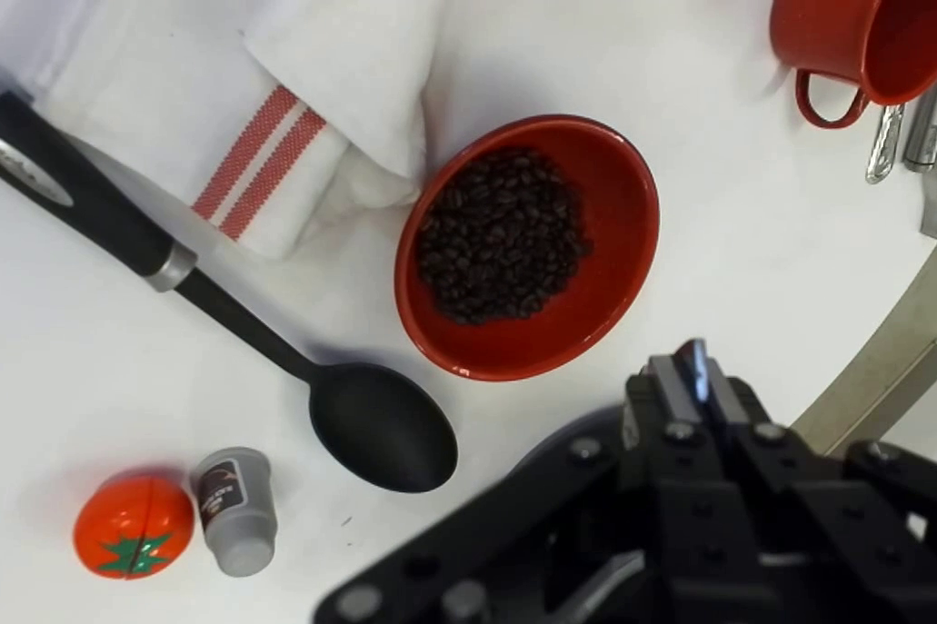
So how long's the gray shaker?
7.8 cm
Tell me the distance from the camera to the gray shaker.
38.4 cm
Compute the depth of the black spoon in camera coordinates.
35.9 cm
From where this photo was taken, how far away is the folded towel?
28.7 cm
